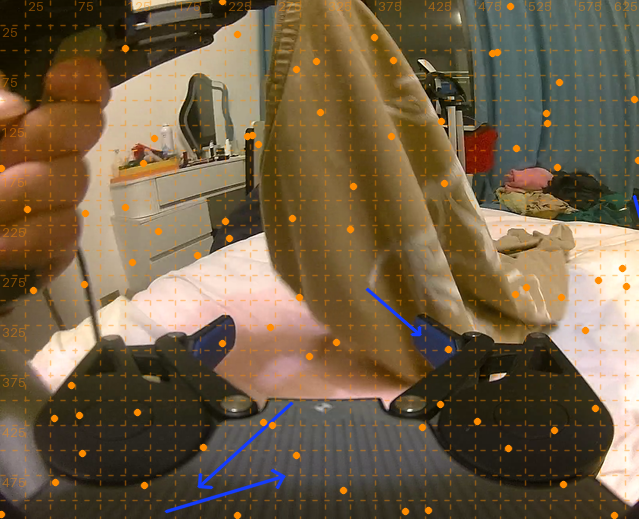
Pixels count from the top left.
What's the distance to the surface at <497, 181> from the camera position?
1.32 metres.
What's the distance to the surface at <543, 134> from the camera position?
1.13 metres.
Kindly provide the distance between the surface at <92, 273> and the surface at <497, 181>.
2.04 metres.
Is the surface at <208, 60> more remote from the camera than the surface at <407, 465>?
Yes.
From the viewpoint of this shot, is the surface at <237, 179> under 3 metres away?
Yes.
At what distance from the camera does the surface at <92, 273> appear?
1.07 metres.
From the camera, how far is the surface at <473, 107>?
1.30 metres.
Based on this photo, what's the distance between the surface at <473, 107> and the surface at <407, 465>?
1.68 metres.
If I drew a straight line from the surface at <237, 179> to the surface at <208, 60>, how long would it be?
0.93 metres.
